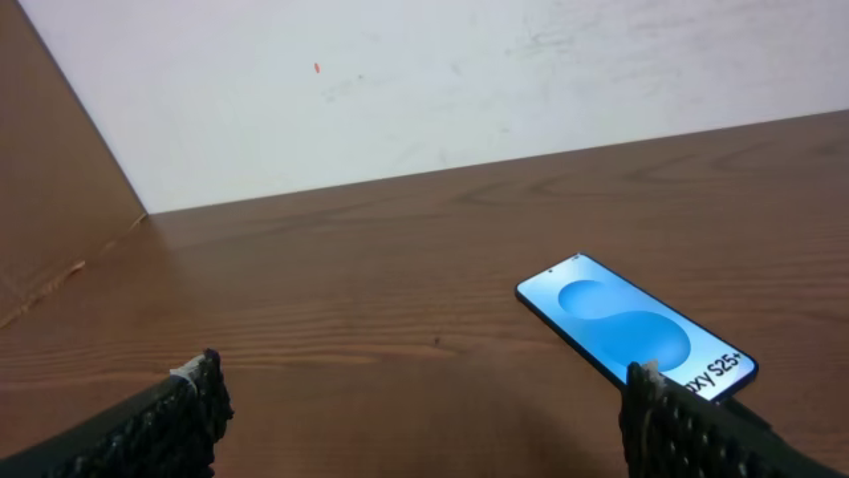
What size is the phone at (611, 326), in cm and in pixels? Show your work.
Real span ≈ 15.4 cm
Opposite edges: (532, 277), (724, 396)
Span in the image = √((724 - 532)² + (396 - 277)²) = 226 px
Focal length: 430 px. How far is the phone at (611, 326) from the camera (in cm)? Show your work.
Distance = focal length × real span / span in the image = 430 × 15.4 / 226 = 29.3 cm
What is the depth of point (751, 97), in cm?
53.8
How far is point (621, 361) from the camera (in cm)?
27.6
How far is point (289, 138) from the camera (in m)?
0.61
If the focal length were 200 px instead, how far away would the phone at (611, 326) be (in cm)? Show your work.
Distance = focal length × real span / span in the image = 200 × 15.4 / 226 = 13.6 cm
